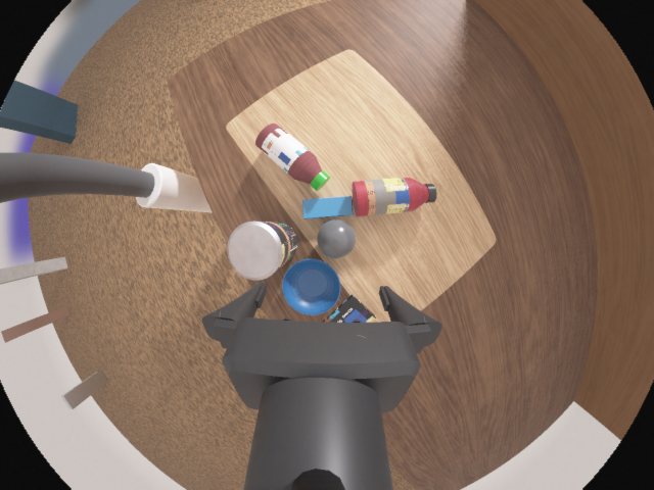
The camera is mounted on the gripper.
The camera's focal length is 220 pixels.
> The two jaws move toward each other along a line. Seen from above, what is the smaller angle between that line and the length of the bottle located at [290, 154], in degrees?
~41°
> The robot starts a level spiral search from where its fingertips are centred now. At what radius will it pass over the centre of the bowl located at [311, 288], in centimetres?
~5.1 cm
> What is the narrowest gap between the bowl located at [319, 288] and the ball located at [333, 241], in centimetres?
~0.9 cm
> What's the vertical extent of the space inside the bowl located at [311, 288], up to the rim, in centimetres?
~2.8 cm
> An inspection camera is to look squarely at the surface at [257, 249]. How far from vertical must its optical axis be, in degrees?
~0°
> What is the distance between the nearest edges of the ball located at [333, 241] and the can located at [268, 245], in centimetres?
~3.3 cm
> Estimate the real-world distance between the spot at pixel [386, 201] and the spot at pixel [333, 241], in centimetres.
~9.2 cm
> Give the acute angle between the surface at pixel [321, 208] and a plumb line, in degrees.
~90°
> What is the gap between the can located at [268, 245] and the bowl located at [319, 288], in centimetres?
~0.9 cm
